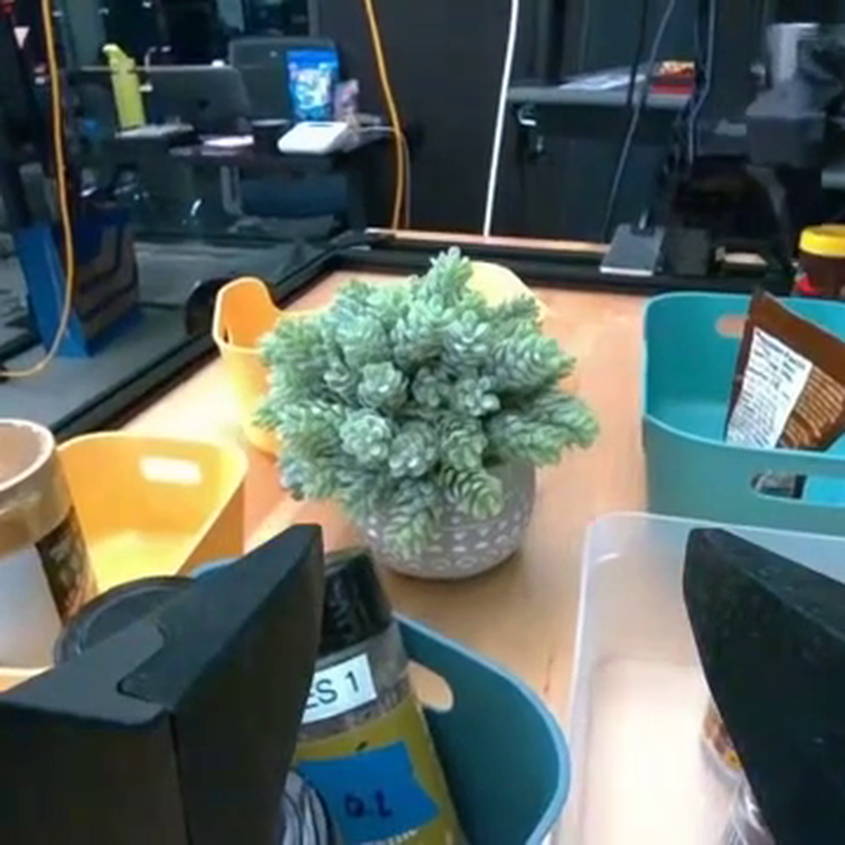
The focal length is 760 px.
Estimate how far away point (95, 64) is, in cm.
249.6
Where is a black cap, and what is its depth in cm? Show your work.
Position in the image: (357, 611)
Endpoints: (355, 548), (355, 644)
Span in the image = 644 − 548 = 96 px
True span ≈ 2.6 cm
Distance = focal length × true span / span in the image = 760 × 2.6 / 96 = 20.6 cm
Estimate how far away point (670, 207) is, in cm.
70.9
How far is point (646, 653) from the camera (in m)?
0.331
